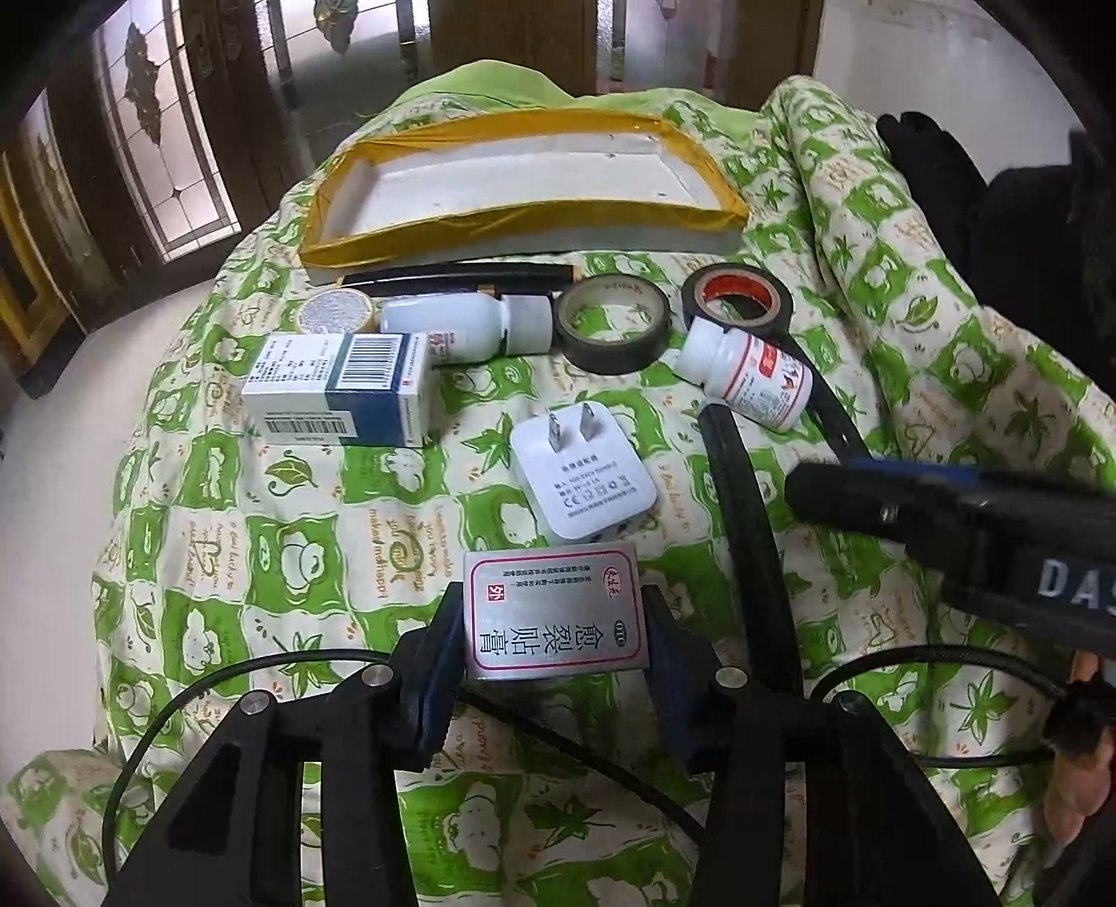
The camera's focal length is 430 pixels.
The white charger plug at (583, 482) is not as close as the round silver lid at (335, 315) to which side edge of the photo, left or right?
left
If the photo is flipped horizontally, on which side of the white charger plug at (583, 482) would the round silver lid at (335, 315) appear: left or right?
right
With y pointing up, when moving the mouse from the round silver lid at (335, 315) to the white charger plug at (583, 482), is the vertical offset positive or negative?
negative
